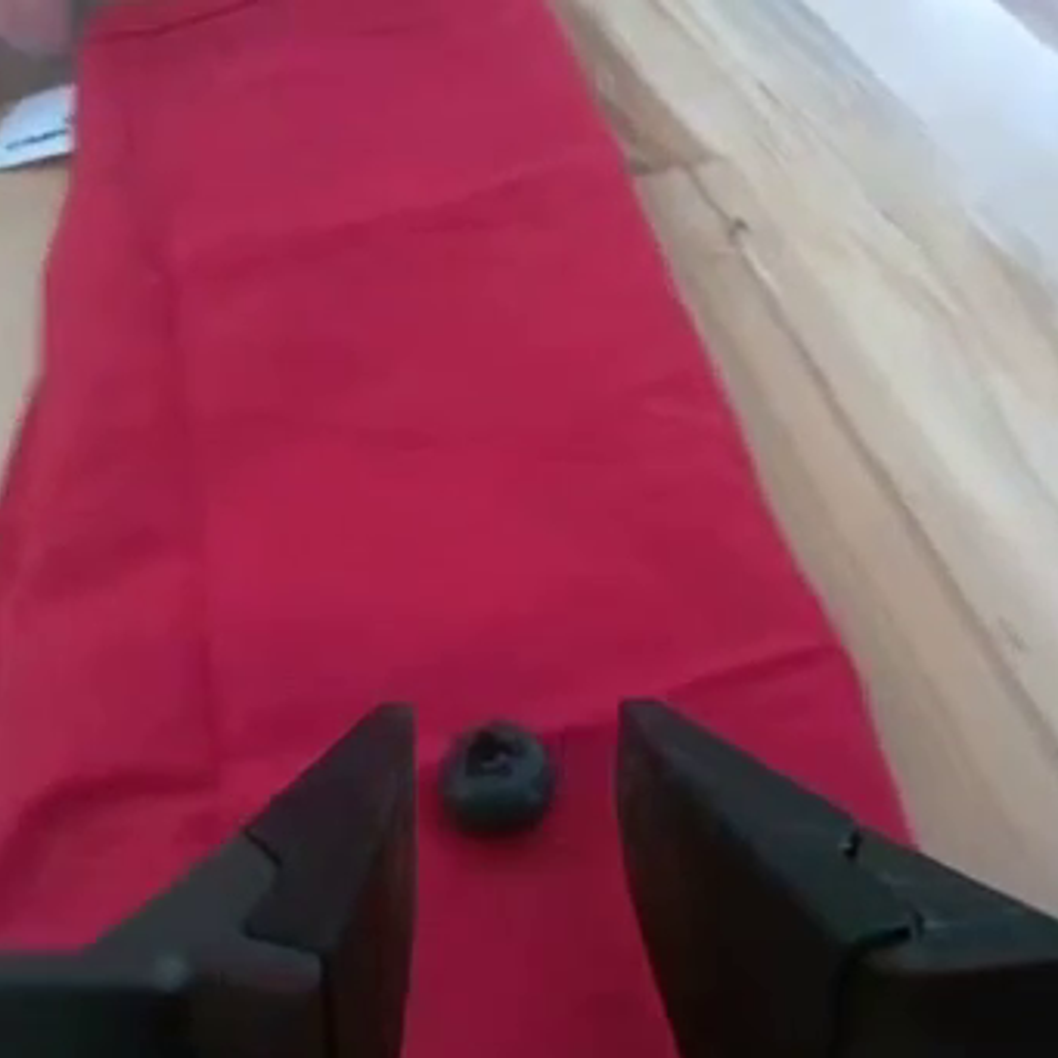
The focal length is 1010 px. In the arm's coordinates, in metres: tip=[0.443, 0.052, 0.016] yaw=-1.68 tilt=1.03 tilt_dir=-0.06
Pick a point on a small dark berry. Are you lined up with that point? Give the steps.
Small dark berry: pixel (497, 771)
Where the gripper would land, going straight down: (520, 815)
Error right in the picture ≈ -0.003 m
Error up in the picture ≈ 0.007 m
Picture right, in the arm's axes = (cos(yaw), sin(yaw)) = (cos(-1.68), sin(-1.68)) = (-0.109, -0.994)
Picture up, in the arm's axes = (-sin(yaw), cos(yaw)) = (0.994, -0.109)
Move = error right · picture right + error up · picture up = -0.003 · (-0.109, -0.994) + 0.007 · (0.994, -0.109) = (0.007, 0.002) m
Target = tip + move = (0.443, 0.052) + (0.007, 0.002) = (0.450, 0.054) m
Length of the move = √(0.007² + 0.002²) = 0.007 m
Lined up (within 0.02 m)? 0.007 < 0.02, so yes
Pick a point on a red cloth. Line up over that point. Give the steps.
Red cloth: pixel (361, 466)
Where the gripper would land, going straight down: (520, 815)
Error right in the picture ≈ -0.023 m
Error up in the picture ≈ 0.064 m
Picture right, in the arm's axes = (cos(yaw), sin(yaw)) = (cos(-1.68), sin(-1.68)) = (-0.109, -0.994)
Picture up, in the arm's axes = (-sin(yaw), cos(yaw)) = (0.994, -0.109)
Move = error right · picture right + error up · picture up = -0.023 · (-0.109, -0.994) + 0.064 · (0.994, -0.109) = (0.066, 0.016) m
Target = tip + move = (0.443, 0.052) + (0.066, 0.016) = (0.509, 0.068) m
Length of the move = √(0.066² + 0.016²) = 0.068 m
Lined up to begin with (within 0.02 m)? 0.068 ≥ 0.02, so no
